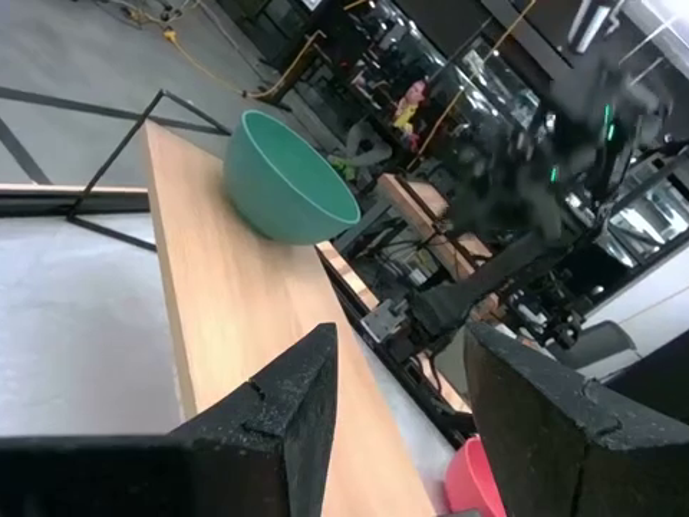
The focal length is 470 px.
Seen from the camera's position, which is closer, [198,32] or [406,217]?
[406,217]

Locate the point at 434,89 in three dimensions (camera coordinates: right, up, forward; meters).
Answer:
(0.721, 1.351, 3.707)

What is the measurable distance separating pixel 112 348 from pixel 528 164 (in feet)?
1.532

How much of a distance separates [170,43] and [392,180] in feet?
7.918

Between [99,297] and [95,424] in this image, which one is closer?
[95,424]

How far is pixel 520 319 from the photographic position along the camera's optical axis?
229.1cm

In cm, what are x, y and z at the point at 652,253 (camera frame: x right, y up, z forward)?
(240.8, 4.0, 353.3)

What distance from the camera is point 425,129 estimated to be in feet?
12.204

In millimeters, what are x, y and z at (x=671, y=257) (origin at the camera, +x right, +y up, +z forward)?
(2515, 6, 3470)

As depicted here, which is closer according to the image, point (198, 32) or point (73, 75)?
point (73, 75)

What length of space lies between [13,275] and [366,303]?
58.7 cm

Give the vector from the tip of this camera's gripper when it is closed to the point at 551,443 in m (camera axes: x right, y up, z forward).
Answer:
(0.017, -0.007, -0.043)

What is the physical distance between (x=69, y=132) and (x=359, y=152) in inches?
93.23

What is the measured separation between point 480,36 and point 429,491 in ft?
12.556

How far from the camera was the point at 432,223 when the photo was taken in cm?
208.8

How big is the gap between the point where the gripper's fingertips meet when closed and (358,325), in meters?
0.728

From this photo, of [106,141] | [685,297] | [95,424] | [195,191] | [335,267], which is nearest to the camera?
[95,424]

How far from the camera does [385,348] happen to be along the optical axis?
2.707 feet

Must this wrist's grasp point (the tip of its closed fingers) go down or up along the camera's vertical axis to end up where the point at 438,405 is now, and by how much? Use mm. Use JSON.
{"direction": "down", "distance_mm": 231}

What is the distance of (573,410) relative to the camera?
6.4 centimetres

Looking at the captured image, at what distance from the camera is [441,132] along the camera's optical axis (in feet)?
12.206

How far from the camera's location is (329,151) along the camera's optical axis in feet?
12.952

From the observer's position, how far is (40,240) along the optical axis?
0.457 m

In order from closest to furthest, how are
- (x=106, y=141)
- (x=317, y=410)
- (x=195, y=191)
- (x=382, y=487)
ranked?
(x=317, y=410) → (x=382, y=487) → (x=195, y=191) → (x=106, y=141)

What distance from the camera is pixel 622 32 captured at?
12.014 feet

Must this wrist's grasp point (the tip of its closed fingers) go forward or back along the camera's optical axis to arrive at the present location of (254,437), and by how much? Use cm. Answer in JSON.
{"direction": "back", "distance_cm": 5.1}

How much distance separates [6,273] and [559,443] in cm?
47.0
